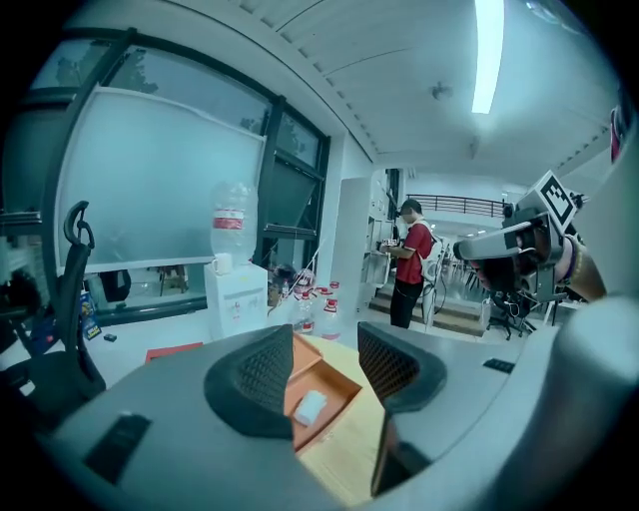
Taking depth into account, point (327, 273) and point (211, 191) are 158 centimeters apart.
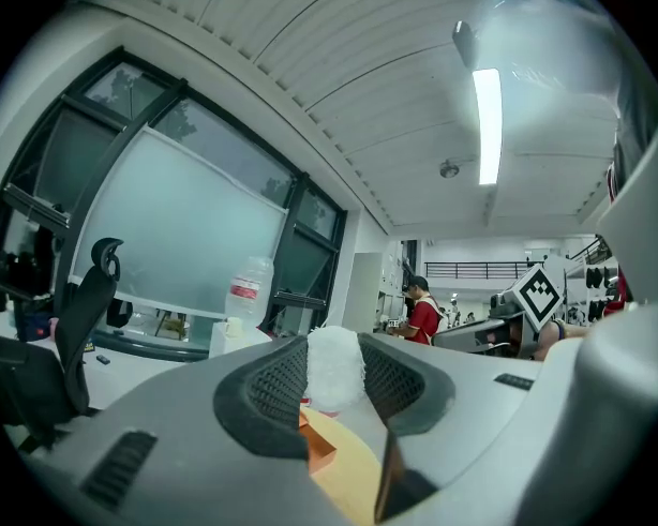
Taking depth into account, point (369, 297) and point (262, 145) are 209 centimeters apart.
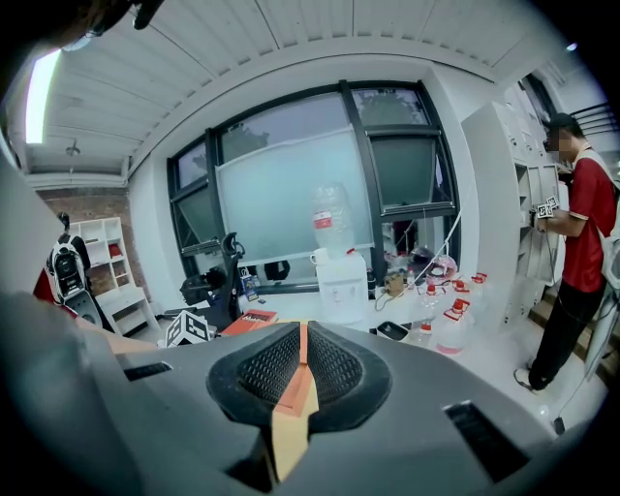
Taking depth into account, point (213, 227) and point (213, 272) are 64 centimeters apart.
